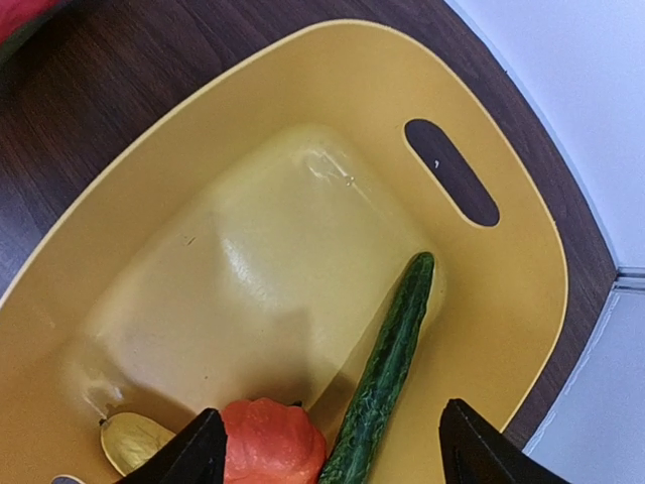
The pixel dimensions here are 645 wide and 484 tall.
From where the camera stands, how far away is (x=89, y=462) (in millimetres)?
147

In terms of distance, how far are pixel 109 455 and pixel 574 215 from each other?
500mm

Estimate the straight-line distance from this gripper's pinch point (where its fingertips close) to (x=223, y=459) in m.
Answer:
0.037

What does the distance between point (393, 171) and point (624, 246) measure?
1.381 ft

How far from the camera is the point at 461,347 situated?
0.217 metres

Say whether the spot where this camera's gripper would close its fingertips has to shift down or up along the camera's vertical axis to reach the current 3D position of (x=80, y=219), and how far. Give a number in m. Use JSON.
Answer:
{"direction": "up", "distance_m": 0.062}

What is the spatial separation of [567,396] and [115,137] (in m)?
0.576

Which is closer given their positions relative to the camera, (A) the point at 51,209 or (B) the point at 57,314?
(B) the point at 57,314

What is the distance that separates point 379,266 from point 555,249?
0.419 feet

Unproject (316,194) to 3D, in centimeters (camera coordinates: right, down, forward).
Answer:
(-0.7, -3.2, 24.0)

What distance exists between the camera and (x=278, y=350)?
0.229 m

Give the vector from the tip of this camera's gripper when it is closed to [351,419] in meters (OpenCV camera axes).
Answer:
(0.013, 0.057, 0.100)

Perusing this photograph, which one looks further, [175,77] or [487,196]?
[175,77]

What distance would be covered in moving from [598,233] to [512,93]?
0.736ft

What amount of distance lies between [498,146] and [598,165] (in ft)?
1.024

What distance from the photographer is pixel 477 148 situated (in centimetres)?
16.3

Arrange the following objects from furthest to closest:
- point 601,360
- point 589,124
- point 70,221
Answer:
point 601,360, point 589,124, point 70,221

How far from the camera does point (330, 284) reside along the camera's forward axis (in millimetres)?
241

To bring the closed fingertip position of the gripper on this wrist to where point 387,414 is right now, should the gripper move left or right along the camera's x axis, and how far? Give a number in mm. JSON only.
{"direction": "right", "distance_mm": 37}

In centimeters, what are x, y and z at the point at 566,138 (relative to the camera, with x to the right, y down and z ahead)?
(29.8, -12.6, 34.1)

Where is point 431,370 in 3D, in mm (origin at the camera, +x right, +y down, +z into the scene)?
(73, 92, 221)

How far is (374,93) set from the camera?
17.3 centimetres

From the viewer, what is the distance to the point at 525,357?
17.2cm

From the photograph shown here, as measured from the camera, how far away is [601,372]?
1.116 ft

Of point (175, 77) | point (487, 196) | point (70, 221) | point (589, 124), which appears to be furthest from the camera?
point (589, 124)

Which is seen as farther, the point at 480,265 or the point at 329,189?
the point at 329,189

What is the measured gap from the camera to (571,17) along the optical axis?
22.6cm
